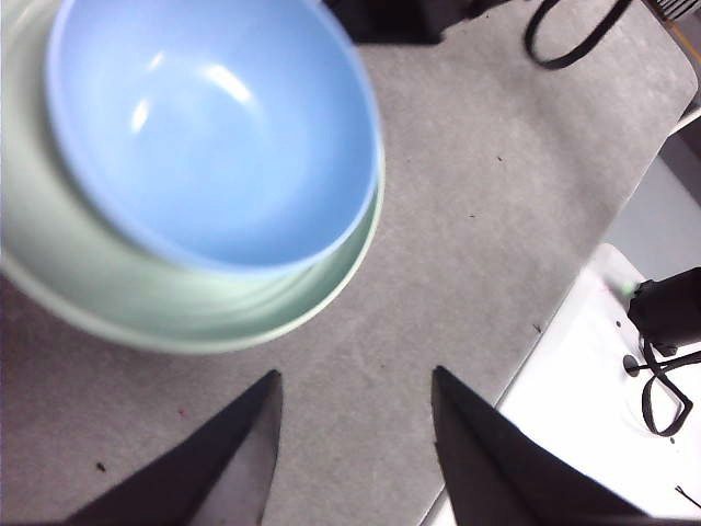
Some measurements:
Left/right offset of the plate at (131,301) with respect to the end effector? left: 11 centimetres
Left/right offset of the bowl at (208,121) with respect to the end effector? left: 8 centimetres
how much further does the gripper need to advance to be level with the bowl at (208,121) 17 centimetres
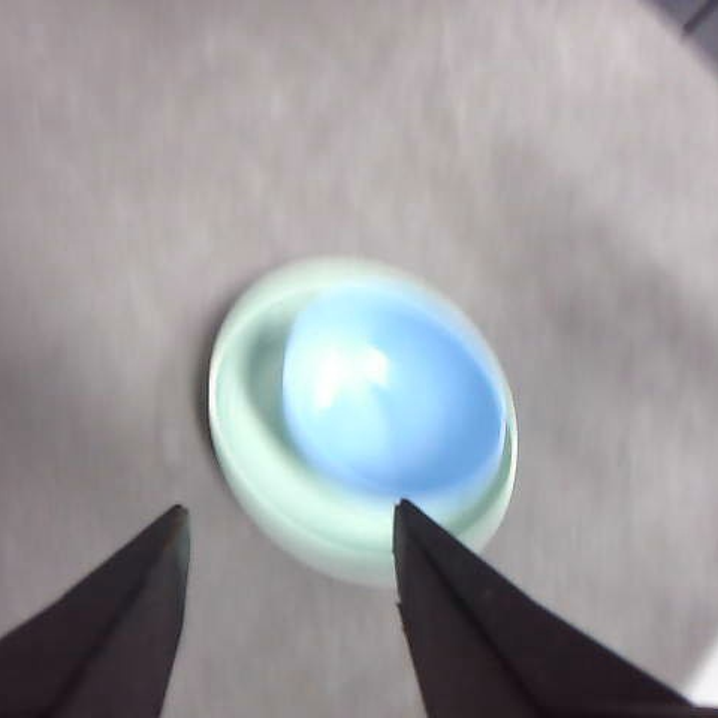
how much further does the gripper need to advance to be level with the plate at (253,434) 25 centimetres
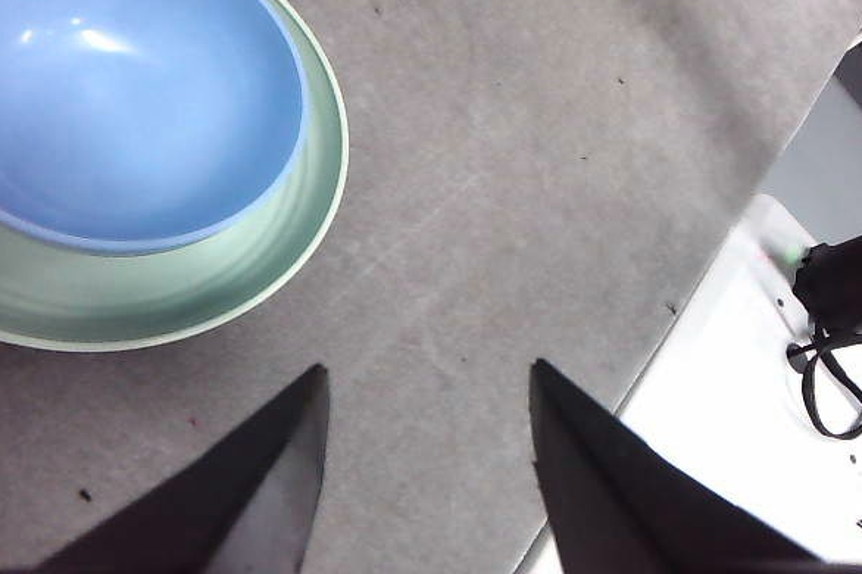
how much further does the gripper need to advance to be level with the bowl at (112,90) 19 centimetres
